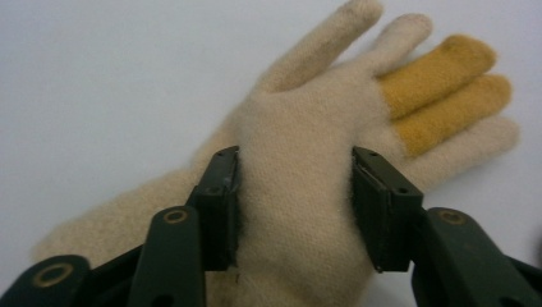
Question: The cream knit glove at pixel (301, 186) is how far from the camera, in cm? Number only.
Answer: 7.8

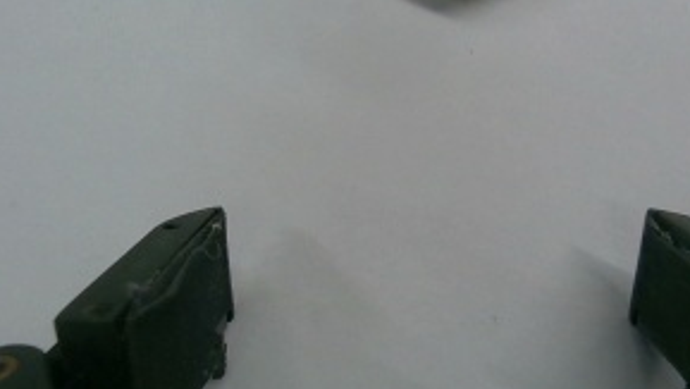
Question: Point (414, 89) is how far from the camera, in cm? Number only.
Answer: 13.4

